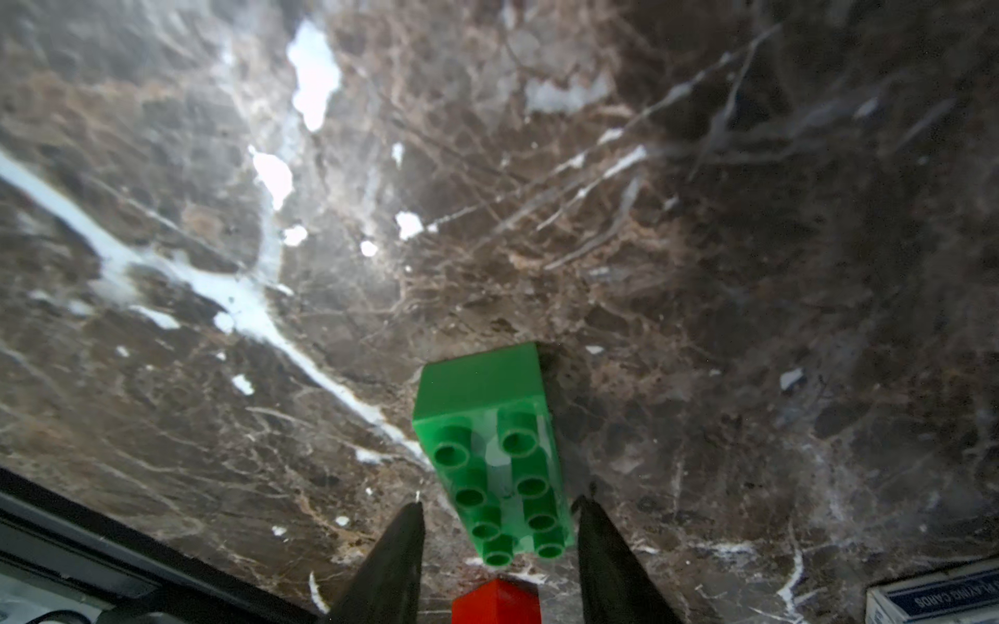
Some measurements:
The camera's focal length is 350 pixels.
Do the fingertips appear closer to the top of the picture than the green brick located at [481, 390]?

no

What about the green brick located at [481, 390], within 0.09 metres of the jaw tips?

yes

